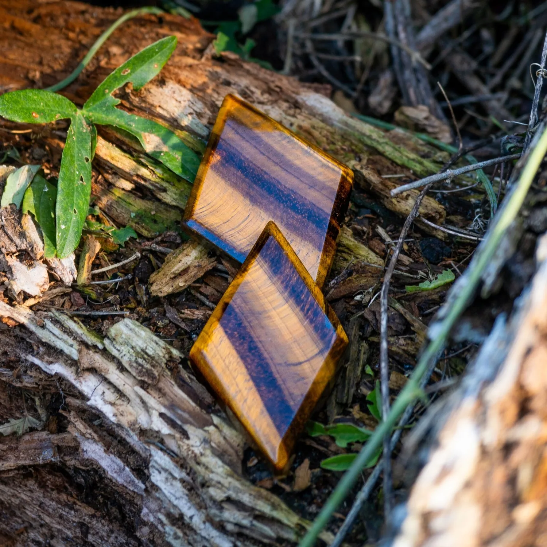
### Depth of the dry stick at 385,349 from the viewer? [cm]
14.9

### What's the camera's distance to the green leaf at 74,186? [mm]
174

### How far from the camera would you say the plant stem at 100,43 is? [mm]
200

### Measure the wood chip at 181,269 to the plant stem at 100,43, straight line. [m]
0.070

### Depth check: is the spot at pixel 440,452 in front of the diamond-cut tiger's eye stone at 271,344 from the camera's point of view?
yep

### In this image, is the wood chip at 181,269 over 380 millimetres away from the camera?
nope

